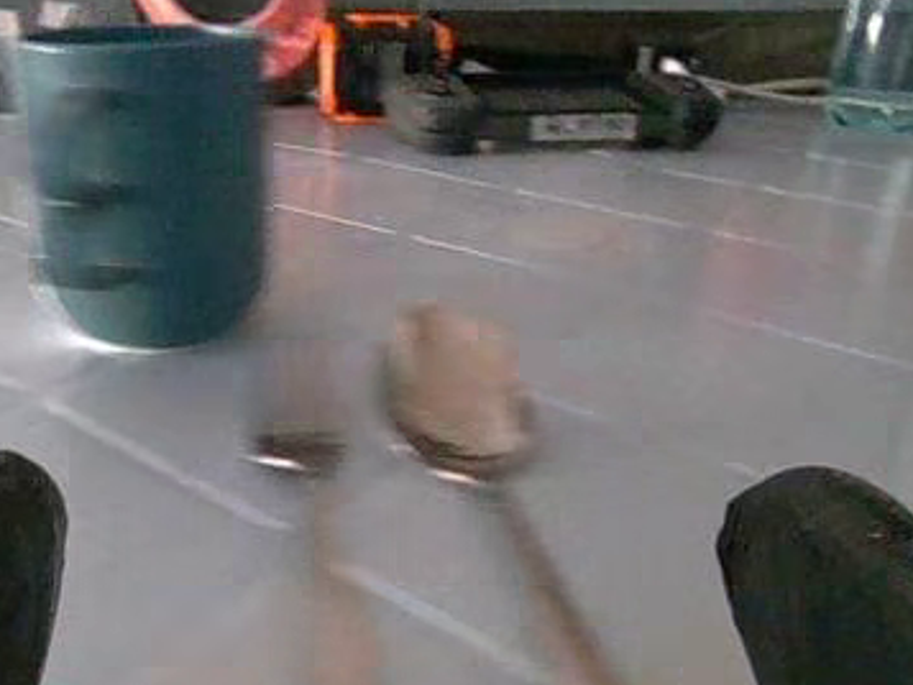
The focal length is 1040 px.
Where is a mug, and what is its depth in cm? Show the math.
Location: (141, 116)
Edges: (37, 191), (265, 181)
Apparent size = √((265 - 37)² + (191 - 181)²) = 228 px
Actual size ≈ 6.9 cm
Depth = focal length × actual size / apparent size = 1040 × 6.9 / 228 = 31.5 cm
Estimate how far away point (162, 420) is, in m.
0.293
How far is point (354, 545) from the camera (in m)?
0.236
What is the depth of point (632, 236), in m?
0.483
